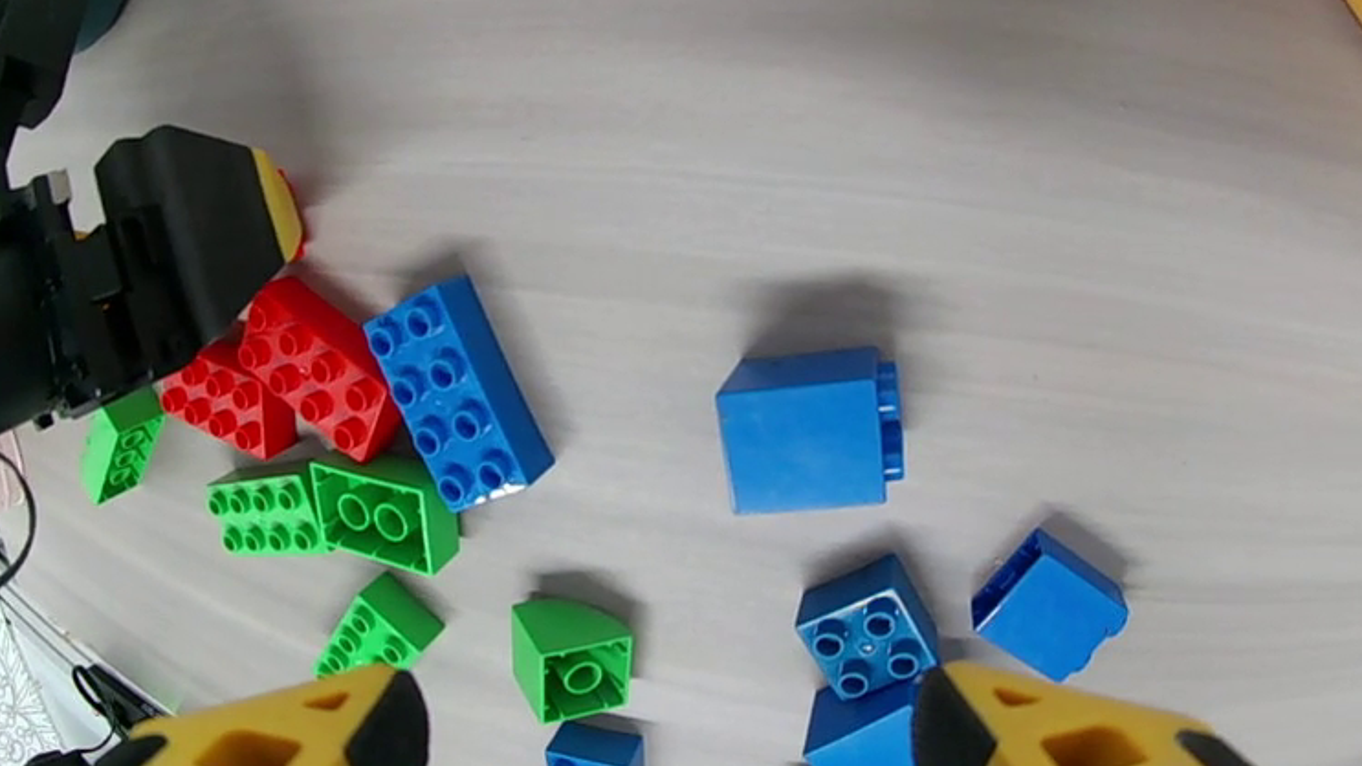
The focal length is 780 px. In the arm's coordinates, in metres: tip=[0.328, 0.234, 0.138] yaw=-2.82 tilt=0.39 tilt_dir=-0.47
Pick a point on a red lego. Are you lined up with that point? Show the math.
Red lego: pixel (303, 347)
Going straight down, the gripper lands at: (804, 462)
Offset right in the picture ≈ -0.160 m
Offset up in the picture ≈ 0.017 m
Picture right, in the arm's axes = (cos(yaw), sin(yaw)) = (cos(-2.82), sin(-2.82)) = (-0.949, -0.316)
Picture up, in the arm's axes = (-sin(yaw), cos(yaw)) = (0.316, -0.949)
Move = offset right × picture right + offset up × picture up = -0.160 × (-0.949, -0.316) + 0.017 × (0.316, -0.949) = (0.157, 0.034) m
New position = tip + move = (0.328, 0.234) + (0.157, 0.034) = (0.485, 0.268) m
Length of the move = √(0.157² + 0.034²) = 0.161 m
Lined up (within 0.02 m)? 0.161 ≥ 0.02, so no
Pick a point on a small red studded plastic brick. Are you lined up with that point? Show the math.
Small red studded plastic brick: pixel (217, 398)
Going straight down, the gripper lands at: (804, 462)
Offset right in the picture ≈ -0.214 m
Offset up in the picture ≈ -0.006 m (measured parallel to the ground, though from here the point appears above the landing spot)
Picture right, in the arm's axes = (cos(yaw), sin(yaw)) = (cos(-2.82), sin(-2.82)) = (-0.949, -0.316)
Picture up, in the arm's axes = (-sin(yaw), cos(yaw)) = (0.316, -0.949)
Move = offset right × picture right + offset up × picture up = -0.214 × (-0.949, -0.316) + (-0.006) × (0.316, -0.949) = (0.201, 0.073) m
New position = tip + move = (0.328, 0.234) + (0.201, 0.073) = (0.529, 0.307) m
Length of the move = √(0.201² + 0.073²) = 0.214 m
Lined up (within 0.02 m)? 0.214 ≥ 0.02, so no
